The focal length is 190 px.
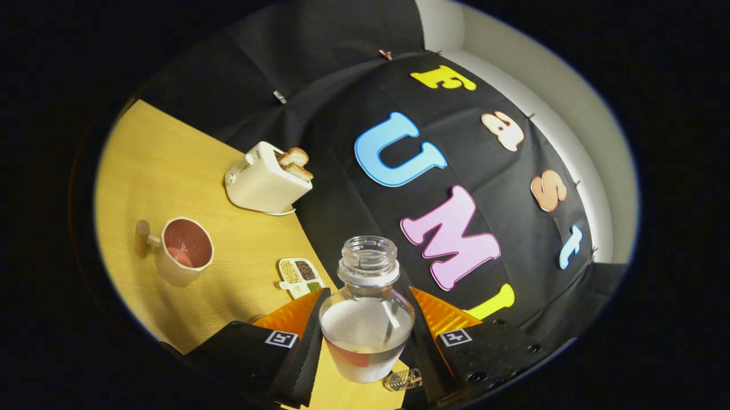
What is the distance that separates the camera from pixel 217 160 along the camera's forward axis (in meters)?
0.425

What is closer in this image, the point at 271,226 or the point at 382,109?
the point at 271,226

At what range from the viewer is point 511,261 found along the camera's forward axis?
1.793ft

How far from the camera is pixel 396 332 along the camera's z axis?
0.084 meters

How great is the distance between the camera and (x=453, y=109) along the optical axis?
649 mm

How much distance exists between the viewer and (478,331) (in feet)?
0.200

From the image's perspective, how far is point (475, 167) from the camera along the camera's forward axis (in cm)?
61.1

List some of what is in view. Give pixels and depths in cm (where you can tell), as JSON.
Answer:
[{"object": "bottle", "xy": [366, 319], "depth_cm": 8.8}, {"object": "small tray", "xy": [299, 277], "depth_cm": 42.9}, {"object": "cup", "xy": [184, 251]}, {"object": "worktop", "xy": [165, 165]}, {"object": "white toaster", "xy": [263, 182], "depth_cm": 38.3}]

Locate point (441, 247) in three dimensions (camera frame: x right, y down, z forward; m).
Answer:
(0.251, 0.137, 0.600)

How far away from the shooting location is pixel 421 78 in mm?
701

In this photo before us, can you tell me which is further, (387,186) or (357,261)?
(387,186)

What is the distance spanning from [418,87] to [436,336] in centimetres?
102.1

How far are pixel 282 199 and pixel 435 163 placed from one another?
1.768 feet

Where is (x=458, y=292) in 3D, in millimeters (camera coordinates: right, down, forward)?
(329, 337, 568)

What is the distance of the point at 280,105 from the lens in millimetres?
793

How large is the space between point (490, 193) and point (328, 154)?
65.8 centimetres

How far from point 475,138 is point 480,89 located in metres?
0.430
